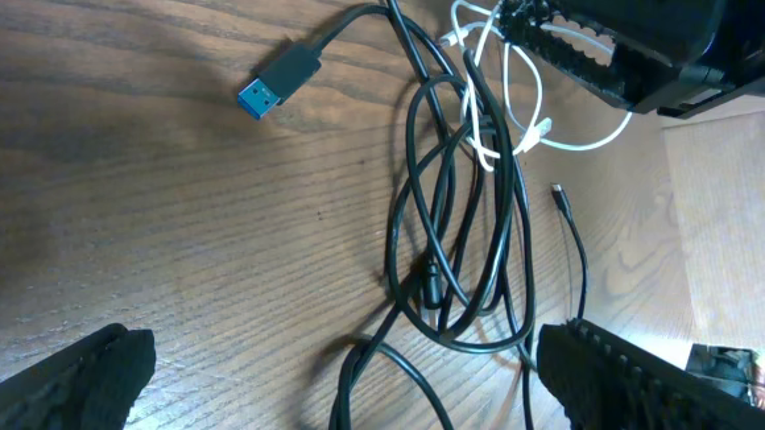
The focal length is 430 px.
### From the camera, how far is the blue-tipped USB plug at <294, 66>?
about 18.0cm

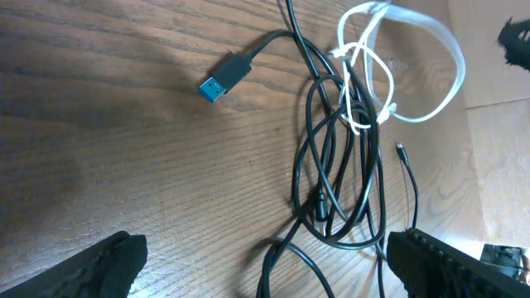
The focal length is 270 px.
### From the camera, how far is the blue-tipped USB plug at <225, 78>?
about 17.5cm

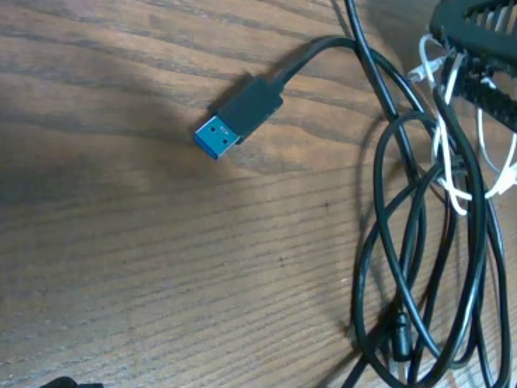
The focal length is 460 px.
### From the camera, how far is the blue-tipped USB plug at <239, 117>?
about 17.5cm

